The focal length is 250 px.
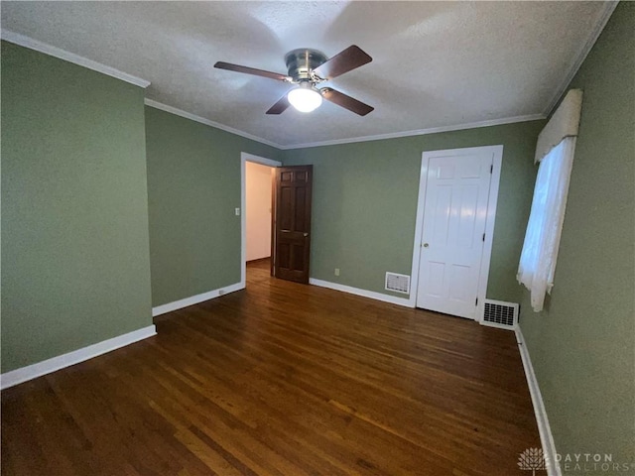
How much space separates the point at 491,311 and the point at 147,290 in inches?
153

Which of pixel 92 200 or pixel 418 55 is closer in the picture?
pixel 418 55

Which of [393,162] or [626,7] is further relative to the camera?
[393,162]

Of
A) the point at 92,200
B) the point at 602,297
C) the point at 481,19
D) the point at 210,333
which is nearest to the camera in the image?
the point at 602,297

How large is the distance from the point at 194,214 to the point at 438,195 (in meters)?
3.24

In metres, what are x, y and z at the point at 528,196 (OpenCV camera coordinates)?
(2.38, -0.46, 2.80)

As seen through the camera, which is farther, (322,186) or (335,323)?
(322,186)

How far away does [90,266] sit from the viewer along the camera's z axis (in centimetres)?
211

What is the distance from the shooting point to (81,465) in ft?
4.29

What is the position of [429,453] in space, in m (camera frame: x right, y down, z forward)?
(0.64, 1.24, 1.42)

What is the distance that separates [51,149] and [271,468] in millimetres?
2633

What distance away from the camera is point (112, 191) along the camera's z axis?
7.14ft

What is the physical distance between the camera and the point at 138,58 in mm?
1905

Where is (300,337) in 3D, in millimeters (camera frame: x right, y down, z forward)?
(-184, 1054, 2629)

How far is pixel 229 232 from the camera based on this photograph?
3807 mm

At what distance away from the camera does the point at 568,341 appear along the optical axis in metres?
1.41

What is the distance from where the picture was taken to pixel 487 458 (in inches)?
55.2

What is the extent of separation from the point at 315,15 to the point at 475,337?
3.26m

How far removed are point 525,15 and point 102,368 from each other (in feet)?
12.3

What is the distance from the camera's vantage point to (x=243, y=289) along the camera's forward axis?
4070mm

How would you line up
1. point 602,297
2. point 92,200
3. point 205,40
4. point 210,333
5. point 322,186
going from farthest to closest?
point 322,186
point 210,333
point 92,200
point 205,40
point 602,297

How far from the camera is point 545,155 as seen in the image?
7.22 ft

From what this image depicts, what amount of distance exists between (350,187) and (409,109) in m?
1.51
